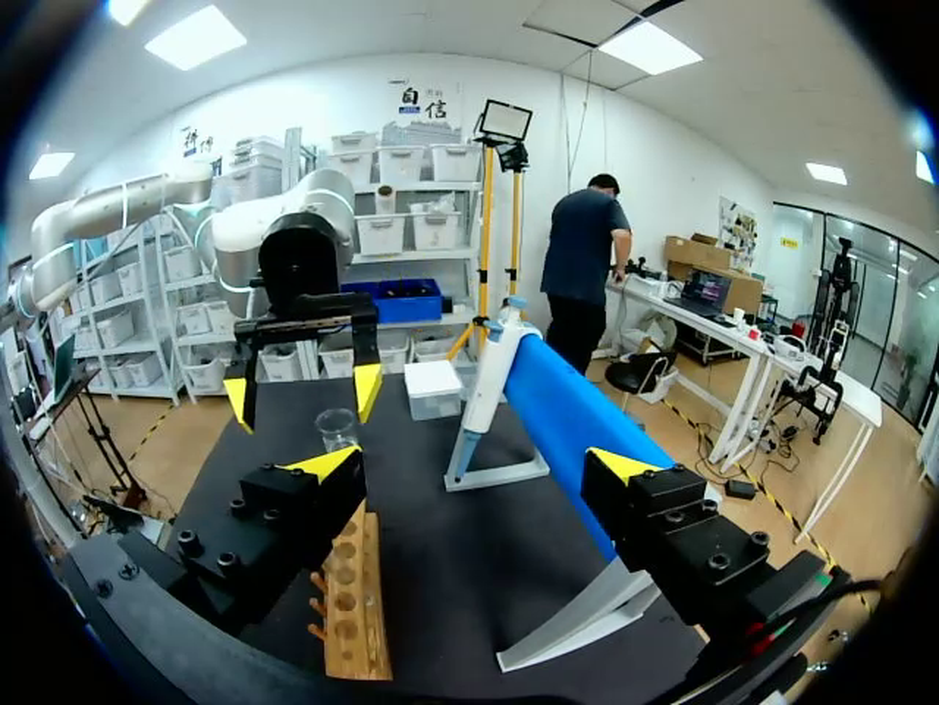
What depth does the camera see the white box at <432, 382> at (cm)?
approximately 60.9 centimeters
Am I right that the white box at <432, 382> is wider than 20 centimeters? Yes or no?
no
